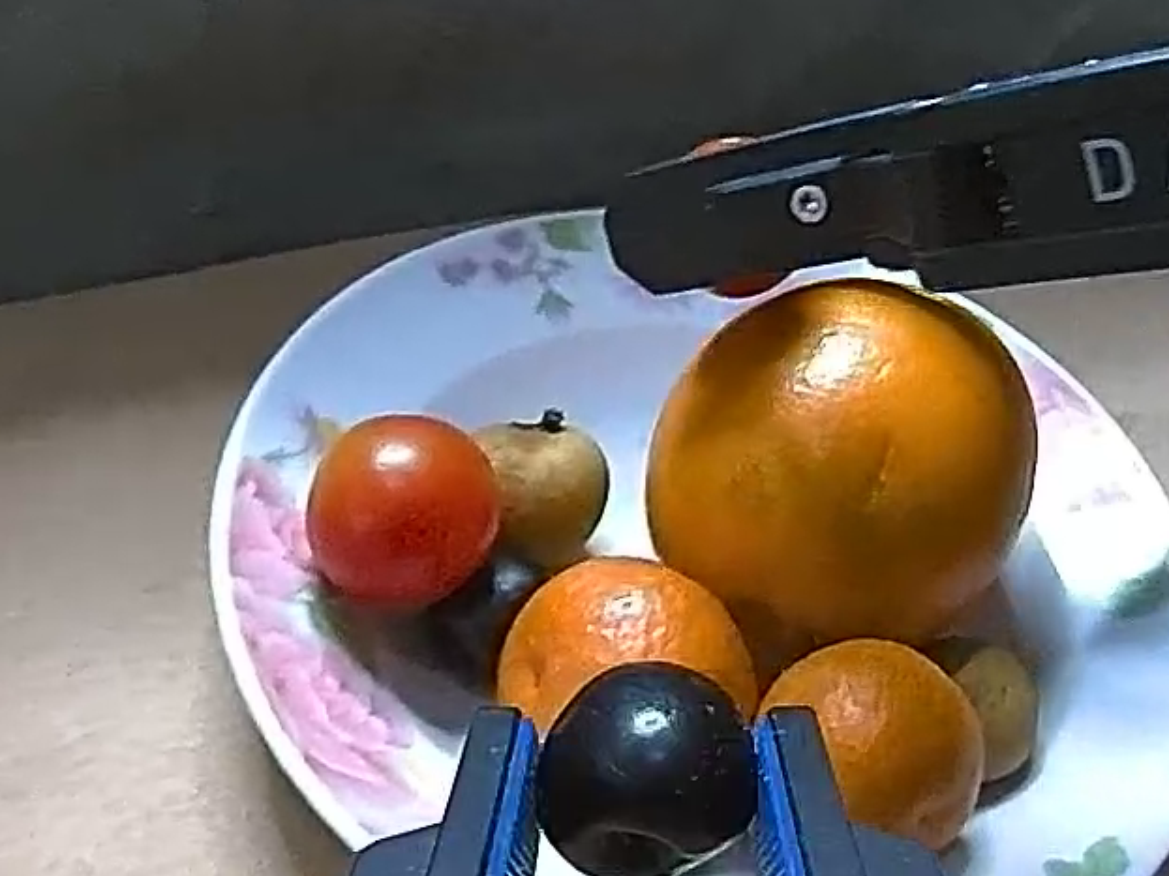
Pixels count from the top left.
Input: If the camera were focused on the red tomato at 402,514, would switching to the black fruit at 642,786 mean focusing farther away?
A: no B: yes
Output: A: no
Input: To bring the red tomato at 402,514 to the middle of the view, should the image content be dragged left or right?
A: right B: left
Output: A: right
Input: If the black fruit at 642,786 stays put and the red tomato at 402,514 is nudged so they separate, which way is the red tomato at 402,514 nudged, left or right, as the camera sees it?
A: right B: left
Output: B: left
Input: Were both items moved onto the same ray from the camera without changing their distances, which would be the occluded one, the black fruit at 642,786 or the red tomato at 402,514?
A: the black fruit B: the red tomato
Output: B: the red tomato
